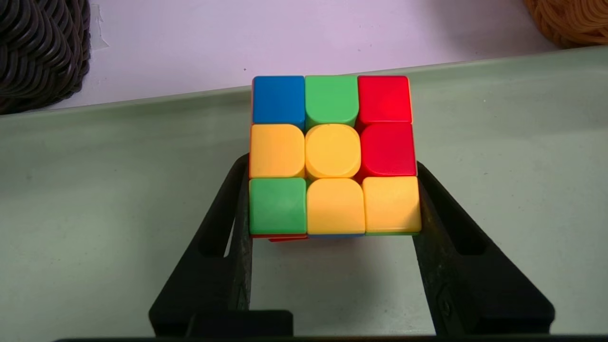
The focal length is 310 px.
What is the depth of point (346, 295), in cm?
14.4
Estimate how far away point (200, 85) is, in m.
0.173
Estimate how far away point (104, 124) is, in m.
0.164
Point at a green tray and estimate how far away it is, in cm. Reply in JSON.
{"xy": [96, 199], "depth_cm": 15.6}
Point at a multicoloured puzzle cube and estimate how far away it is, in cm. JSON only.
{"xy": [332, 152], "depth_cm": 10.4}
